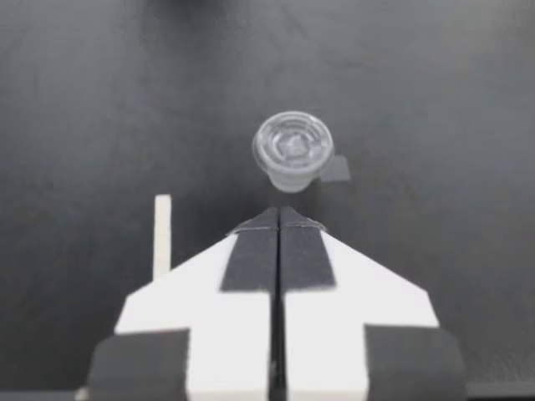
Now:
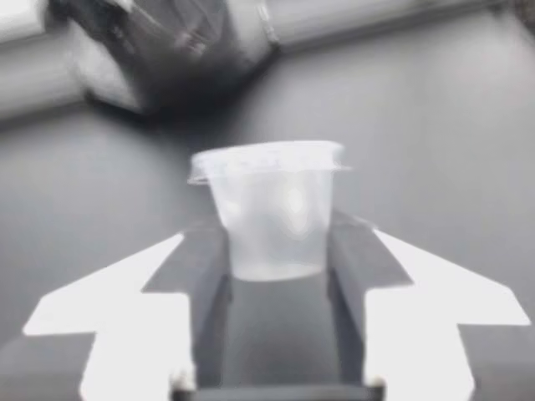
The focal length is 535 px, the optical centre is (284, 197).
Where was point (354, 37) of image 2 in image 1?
out of view
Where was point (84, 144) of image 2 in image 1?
out of view
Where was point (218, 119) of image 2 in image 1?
out of view
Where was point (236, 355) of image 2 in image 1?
[185, 140]
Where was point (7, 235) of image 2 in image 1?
out of view
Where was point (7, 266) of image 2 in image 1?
out of view
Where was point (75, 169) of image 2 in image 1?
out of view
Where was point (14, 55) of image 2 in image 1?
out of view
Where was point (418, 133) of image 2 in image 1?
out of view
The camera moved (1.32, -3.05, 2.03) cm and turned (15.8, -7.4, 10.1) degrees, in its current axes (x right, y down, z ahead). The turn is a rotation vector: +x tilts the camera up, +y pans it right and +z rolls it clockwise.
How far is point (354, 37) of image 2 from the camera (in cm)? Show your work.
Same point in image 1: out of view, so can't triangulate
Depth by eye: about 52.0 cm
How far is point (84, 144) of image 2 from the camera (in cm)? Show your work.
Same point in image 1: out of view, so can't triangulate
Depth by eye: about 48.7 cm
